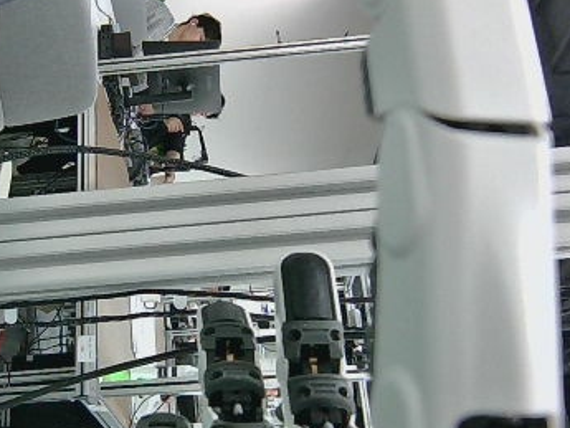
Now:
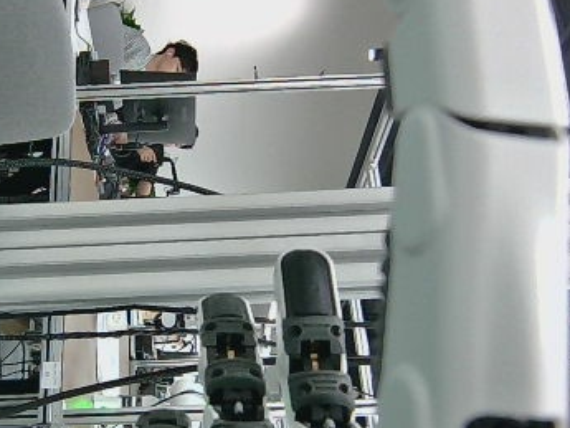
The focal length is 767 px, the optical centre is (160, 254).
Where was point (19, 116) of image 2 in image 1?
[42, 95]
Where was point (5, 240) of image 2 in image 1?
[21, 231]
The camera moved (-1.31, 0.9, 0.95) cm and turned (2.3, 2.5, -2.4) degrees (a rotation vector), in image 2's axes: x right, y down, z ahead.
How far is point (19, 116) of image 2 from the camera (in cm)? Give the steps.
Match in image 1: (42, 95)
Lens distortion: small
Corrected for the turn = (42, 95) rotated by (-2.3, -2.5, 2.4) degrees = (15, 120)
Disparity in x = 15 − 19 = -4 px, too small to triangulate
Depth ≈ 196.8 cm
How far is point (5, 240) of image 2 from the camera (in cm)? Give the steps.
Match in image 1: (21, 231)
Lens distortion: small
Corrected for the turn = (21, 231) rotated by (-2.3, -2.5, 2.4) degrees = (-13, 255)
Disparity in x = -13 − 5 = -18 px
Pixels from centre = -13 − 160 = -173 px
Depth = (focal length × move right − pixels from centre × move ahead) / disparity = (767 × (-1.31) − (-173) × 0.95) / (-18) = (-1004.77 − (-164.35)) / (-18) = -840.42 / (-18) = 46.7 cm
